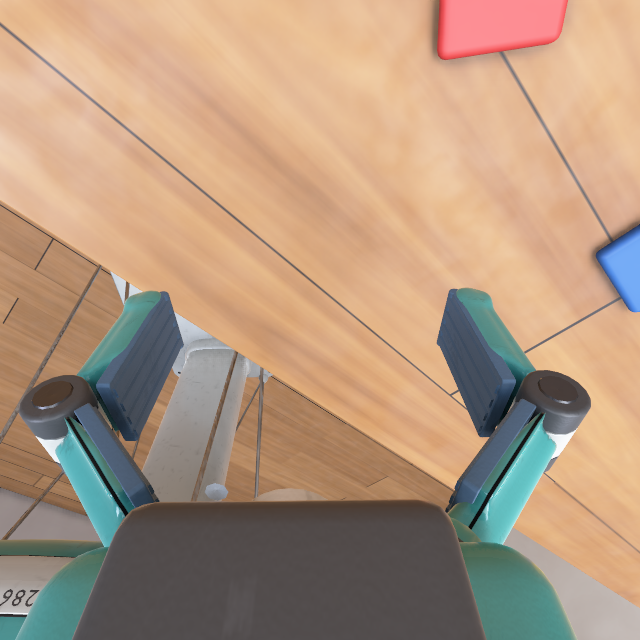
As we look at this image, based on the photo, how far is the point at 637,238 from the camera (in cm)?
20.6

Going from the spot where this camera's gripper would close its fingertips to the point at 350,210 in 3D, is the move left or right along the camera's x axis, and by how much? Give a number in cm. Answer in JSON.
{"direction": "right", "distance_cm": 2.0}

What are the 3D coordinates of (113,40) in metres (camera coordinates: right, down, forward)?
(-0.087, -0.118, 0.157)

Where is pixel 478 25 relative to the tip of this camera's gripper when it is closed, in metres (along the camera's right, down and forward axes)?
(0.067, -0.116, 0.012)

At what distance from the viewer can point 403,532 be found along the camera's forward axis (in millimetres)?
33

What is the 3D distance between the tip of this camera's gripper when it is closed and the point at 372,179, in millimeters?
96

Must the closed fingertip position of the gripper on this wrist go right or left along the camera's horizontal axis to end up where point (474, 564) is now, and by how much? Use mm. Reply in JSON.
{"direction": "right", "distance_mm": 24}

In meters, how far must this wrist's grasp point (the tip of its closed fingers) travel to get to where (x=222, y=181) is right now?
0.101

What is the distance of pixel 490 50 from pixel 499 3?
0.015 metres

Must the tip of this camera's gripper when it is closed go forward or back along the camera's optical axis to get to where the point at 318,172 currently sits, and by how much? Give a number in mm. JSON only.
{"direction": "forward", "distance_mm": 54}

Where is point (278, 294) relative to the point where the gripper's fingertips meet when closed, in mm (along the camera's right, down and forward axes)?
(-22, -15, 99)

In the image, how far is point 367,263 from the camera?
8.75 inches

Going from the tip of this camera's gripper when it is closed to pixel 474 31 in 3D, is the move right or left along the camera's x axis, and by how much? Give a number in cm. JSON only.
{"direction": "right", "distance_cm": 6.6}

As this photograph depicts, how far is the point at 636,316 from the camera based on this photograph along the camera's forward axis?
24.8 centimetres

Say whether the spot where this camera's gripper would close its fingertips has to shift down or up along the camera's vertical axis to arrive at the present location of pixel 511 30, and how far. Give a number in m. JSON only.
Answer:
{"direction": "up", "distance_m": 0.115}

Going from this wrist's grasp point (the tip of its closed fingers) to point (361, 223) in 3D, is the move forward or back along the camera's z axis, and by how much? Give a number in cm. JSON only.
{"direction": "forward", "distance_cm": 7.1}

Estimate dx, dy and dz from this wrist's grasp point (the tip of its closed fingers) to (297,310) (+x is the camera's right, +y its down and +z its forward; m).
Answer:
(-0.011, -0.005, 0.106)

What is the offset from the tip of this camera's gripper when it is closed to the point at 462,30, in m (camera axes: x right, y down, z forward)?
(0.061, -0.115, 0.013)

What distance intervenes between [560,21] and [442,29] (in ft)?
0.152

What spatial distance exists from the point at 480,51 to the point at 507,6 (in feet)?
0.051
